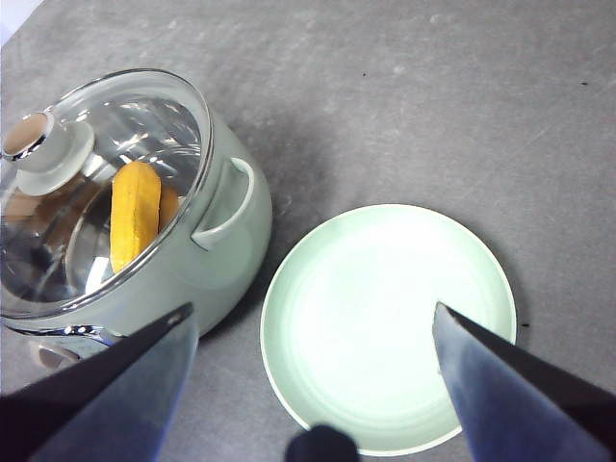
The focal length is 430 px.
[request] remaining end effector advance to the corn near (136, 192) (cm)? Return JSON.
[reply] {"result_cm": 27.7}
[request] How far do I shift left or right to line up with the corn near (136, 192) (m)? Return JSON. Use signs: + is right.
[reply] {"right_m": -0.167}
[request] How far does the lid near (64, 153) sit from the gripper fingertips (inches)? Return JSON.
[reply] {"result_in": 11.1}
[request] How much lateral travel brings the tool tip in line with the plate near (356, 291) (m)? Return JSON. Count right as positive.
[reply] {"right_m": 0.037}
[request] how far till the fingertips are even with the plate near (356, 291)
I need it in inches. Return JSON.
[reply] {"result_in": 8.7}
